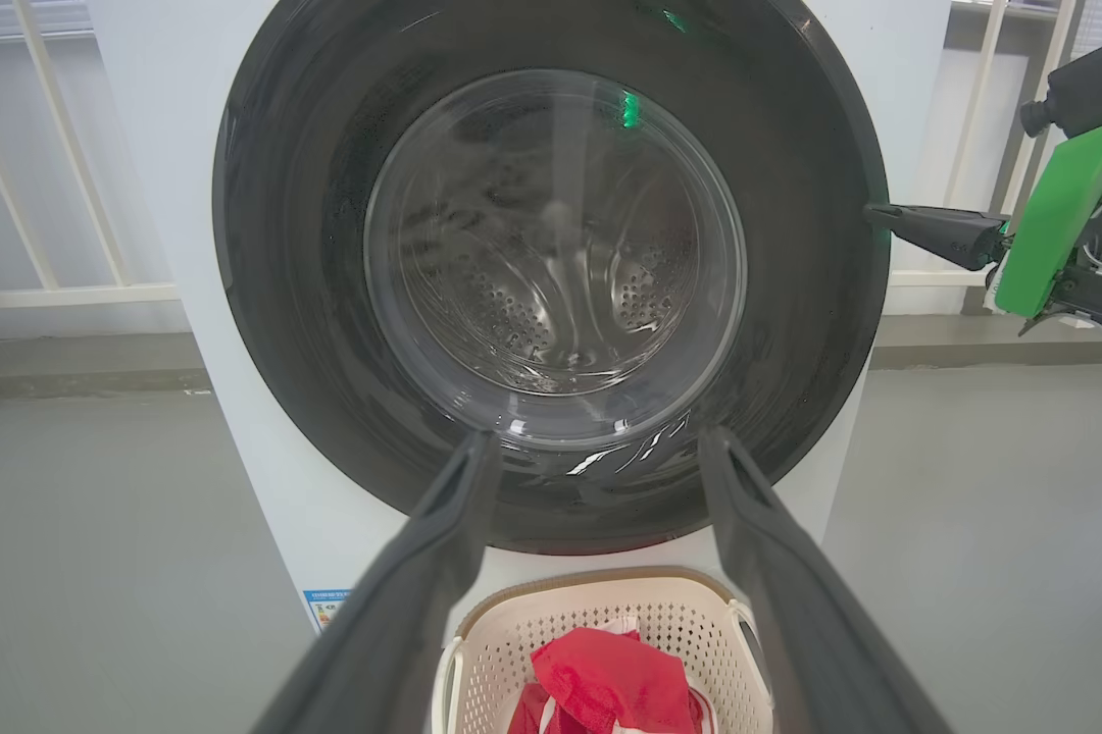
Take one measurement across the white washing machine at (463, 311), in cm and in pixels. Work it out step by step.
Actual size ≈ 51.4 cm
Opposite edges: (187, 311), (878, 311)
Apparent size = 878 − 187 = 691 px
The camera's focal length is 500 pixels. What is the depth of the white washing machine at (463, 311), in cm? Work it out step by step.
Distance from the camera = focal length × actual size ÷ apparent size = 500 × 51.4 ÷ 691 = 37.2 cm
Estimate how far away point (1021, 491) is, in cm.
82.7
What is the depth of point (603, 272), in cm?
42.6
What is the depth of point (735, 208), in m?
0.362
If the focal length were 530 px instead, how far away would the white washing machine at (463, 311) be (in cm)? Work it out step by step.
Distance from the camera = focal length × actual size ÷ apparent size = 530 × 51.4 ÷ 691 = 39.4 cm
